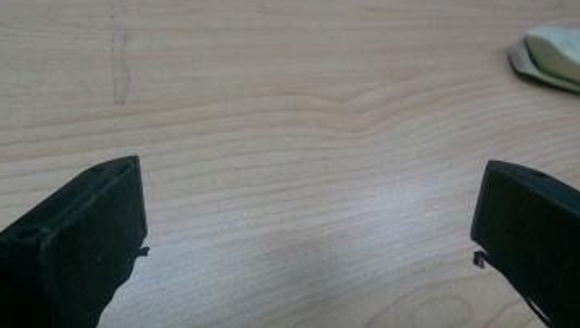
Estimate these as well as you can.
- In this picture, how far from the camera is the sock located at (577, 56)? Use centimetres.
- I'd say 23.9 centimetres.
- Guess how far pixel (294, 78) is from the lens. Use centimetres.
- Depth: 21.6 centimetres.
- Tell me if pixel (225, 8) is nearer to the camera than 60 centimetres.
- yes
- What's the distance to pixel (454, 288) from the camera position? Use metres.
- Depth: 0.138 metres.
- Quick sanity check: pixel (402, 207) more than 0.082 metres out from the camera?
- yes
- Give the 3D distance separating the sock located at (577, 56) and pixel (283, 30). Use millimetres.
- approx 198 millimetres
